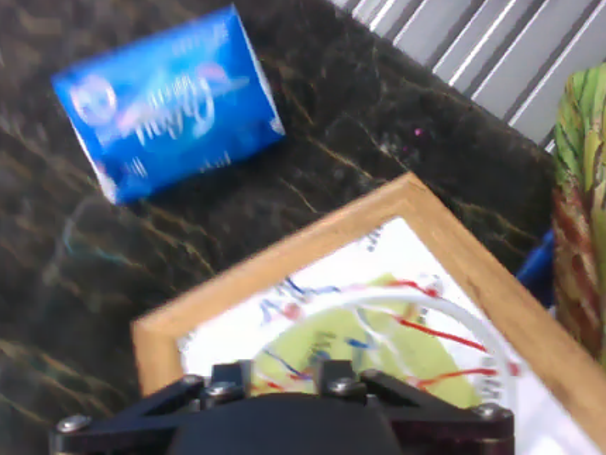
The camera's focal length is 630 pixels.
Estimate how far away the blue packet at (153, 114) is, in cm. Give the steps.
Real size ≈ 14.2 cm
Endpoints: (81, 142), (262, 72)
Size in pixels = √((262 - 81)² + (142 - 72)²) = 194 px
Depth = focal length · real size / size in pixels = 630 · 14.2 / 194 = 46.1 cm
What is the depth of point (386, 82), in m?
0.538
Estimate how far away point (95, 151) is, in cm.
46.2
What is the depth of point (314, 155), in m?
0.536
